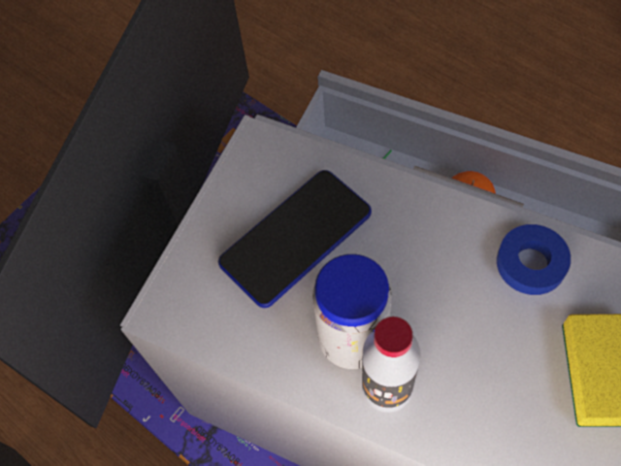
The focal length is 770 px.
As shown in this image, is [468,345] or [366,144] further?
[366,144]

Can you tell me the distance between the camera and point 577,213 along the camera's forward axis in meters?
1.046

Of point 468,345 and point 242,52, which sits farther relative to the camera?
point 242,52

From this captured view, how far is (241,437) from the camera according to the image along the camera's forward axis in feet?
3.451

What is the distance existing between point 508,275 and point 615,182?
0.308 meters

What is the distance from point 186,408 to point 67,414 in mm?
819

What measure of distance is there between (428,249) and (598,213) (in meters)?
0.358

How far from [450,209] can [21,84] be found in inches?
68.06

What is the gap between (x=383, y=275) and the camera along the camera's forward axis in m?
0.640

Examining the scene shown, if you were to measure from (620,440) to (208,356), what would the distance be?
390 mm

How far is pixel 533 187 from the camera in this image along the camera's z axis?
1.041 meters

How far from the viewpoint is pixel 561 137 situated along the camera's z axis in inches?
78.80

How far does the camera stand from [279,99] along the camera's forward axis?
6.917 feet

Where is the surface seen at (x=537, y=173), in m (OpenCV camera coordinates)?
(0.299, -0.079, 1.009)

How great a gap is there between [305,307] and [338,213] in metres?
0.108

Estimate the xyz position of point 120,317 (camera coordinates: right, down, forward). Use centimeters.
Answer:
(-24.5, 11.0, 98.9)

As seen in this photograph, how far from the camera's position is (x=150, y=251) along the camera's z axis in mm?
1031

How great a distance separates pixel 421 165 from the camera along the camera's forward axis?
1.097 m

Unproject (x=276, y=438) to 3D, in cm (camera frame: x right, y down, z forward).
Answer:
(-4.2, 24.9, 92.8)

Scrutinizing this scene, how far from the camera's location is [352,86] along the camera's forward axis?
1.039 metres
